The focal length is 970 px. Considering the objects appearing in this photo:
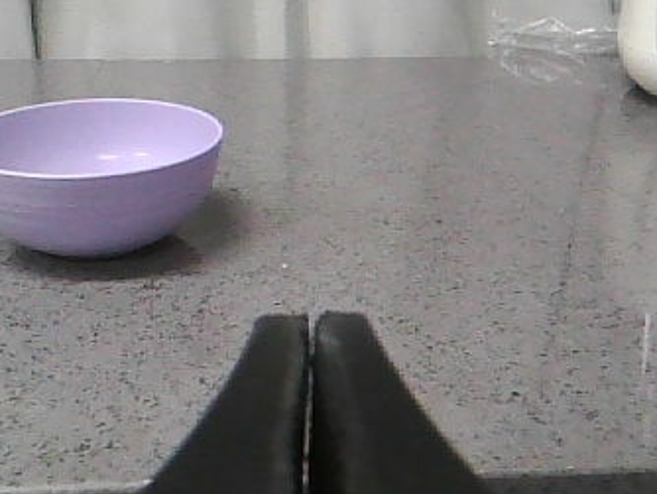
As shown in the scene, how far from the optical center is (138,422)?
0.367 meters

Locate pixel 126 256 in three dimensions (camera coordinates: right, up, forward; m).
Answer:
(-0.102, -0.005, 0.496)

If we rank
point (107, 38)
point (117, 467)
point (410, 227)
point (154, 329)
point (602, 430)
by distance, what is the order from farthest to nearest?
1. point (107, 38)
2. point (410, 227)
3. point (154, 329)
4. point (602, 430)
5. point (117, 467)

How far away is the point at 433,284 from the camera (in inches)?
18.70

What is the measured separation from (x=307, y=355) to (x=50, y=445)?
0.272 m

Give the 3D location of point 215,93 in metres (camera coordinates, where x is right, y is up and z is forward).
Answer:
(-0.094, 0.128, 0.805)

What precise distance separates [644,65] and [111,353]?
51.2cm

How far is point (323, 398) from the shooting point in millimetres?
99

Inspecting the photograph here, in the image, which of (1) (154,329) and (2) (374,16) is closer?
(1) (154,329)

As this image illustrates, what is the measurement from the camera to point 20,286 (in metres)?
0.466

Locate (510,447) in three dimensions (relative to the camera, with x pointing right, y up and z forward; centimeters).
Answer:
(6.4, -7.0, 35.8)

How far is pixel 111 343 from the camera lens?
0.418m

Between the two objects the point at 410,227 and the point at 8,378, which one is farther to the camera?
the point at 410,227

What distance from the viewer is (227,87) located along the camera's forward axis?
0.819 m

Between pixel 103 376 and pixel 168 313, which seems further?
pixel 168 313

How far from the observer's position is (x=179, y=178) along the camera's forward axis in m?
0.461

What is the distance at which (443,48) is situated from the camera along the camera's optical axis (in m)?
0.945

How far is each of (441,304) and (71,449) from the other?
18.1cm

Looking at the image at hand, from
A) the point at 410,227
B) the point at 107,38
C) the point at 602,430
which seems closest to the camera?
the point at 602,430

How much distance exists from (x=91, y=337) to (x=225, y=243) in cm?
11.2

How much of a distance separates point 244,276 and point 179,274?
32 millimetres

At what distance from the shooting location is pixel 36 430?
0.362m

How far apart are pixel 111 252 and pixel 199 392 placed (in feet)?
0.399
